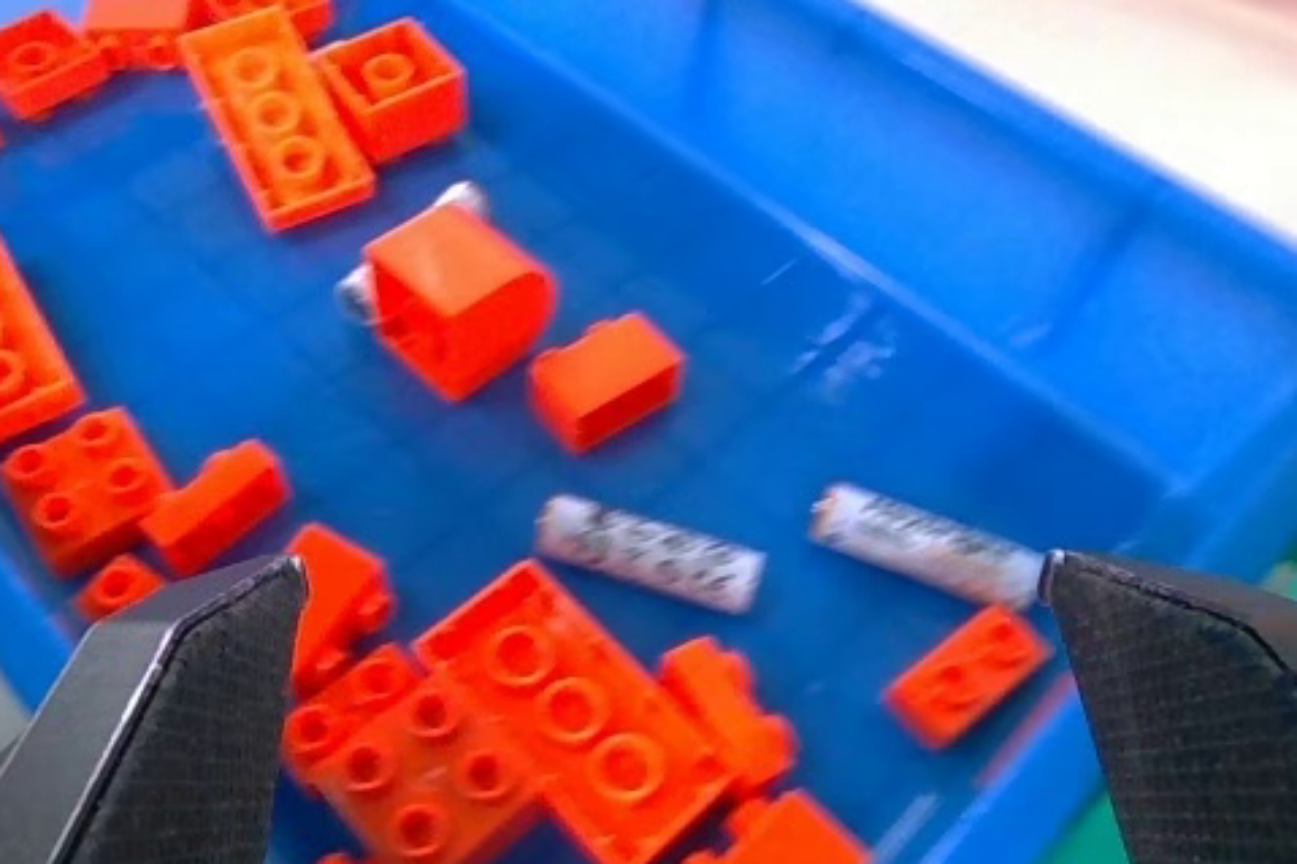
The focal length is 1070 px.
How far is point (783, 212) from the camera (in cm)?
26.6
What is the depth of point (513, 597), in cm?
20.3
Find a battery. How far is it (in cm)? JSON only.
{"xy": [656, 556], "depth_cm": 21.3}
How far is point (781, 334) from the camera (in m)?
0.251
